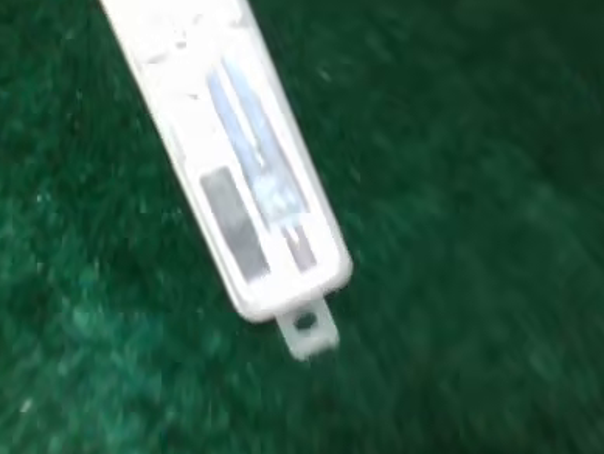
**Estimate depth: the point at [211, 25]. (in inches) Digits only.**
10.3

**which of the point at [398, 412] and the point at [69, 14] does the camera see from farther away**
point at [398, 412]

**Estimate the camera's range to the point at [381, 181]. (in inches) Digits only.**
11.2

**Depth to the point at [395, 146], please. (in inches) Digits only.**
11.1

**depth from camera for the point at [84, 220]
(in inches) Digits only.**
10.6

